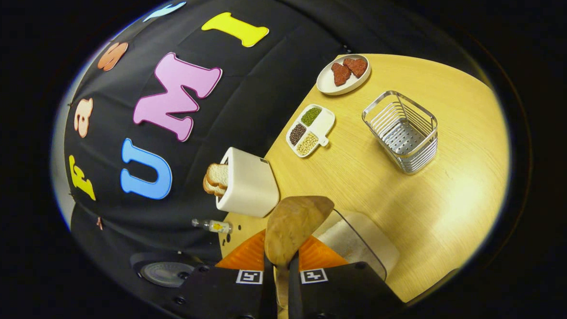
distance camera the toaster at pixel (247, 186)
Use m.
About 0.374 metres.
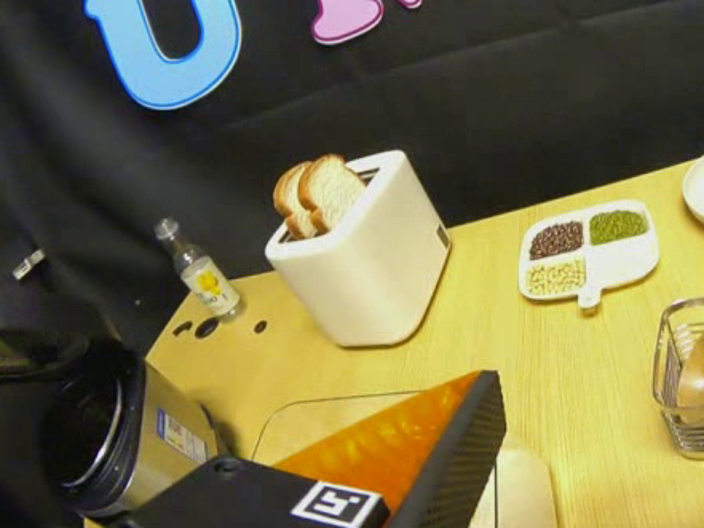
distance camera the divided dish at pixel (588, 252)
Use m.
About 0.505 metres.
